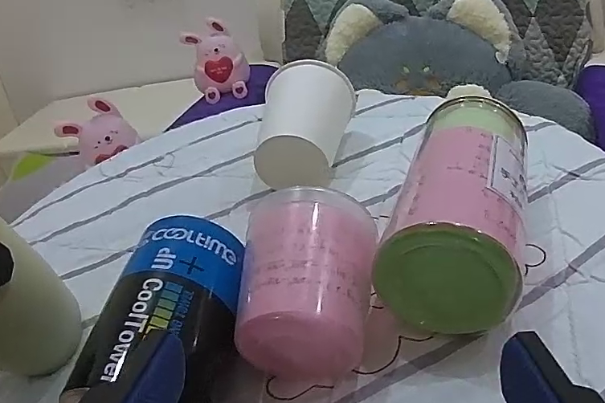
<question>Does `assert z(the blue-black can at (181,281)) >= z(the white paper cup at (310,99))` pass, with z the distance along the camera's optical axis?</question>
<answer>no</answer>
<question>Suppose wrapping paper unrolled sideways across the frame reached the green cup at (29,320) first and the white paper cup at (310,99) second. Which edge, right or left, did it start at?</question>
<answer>left</answer>
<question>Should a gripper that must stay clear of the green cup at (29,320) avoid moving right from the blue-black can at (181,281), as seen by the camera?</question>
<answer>no</answer>
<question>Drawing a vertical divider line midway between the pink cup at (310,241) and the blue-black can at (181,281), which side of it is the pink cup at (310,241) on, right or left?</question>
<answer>right</answer>
